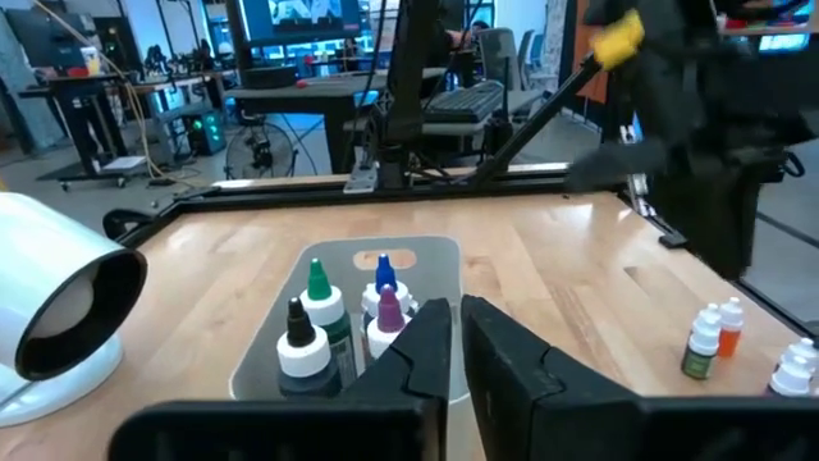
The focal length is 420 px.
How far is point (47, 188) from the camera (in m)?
3.550
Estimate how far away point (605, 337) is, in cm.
36.4
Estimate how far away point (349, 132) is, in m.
1.093
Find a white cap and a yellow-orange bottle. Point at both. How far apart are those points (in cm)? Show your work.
White cap: pixel (302, 360), depth ~ 22.1 cm
Yellow-orange bottle: pixel (732, 322), depth ~ 32.0 cm
Difference in the image plane ~ 30.9 cm
Depth difference = 32.0 - 22.1 = 9.9 cm
Distance = sqrt(difference in the image plane**2 + depth difference**2) = sqrt(30.9**2 + 9.9**2) = 32.4 cm
